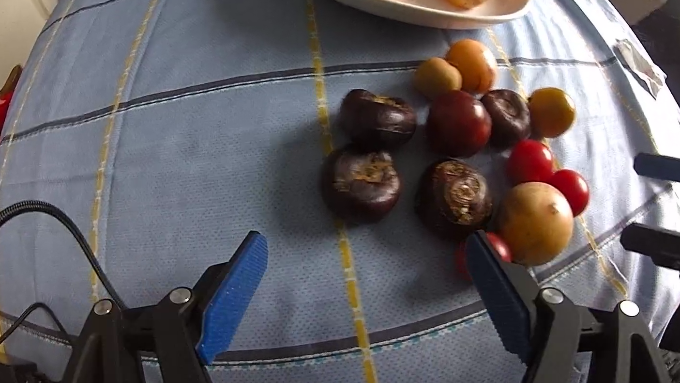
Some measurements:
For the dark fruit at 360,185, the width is 3.9cm.
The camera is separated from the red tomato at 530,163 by 15.6cm.
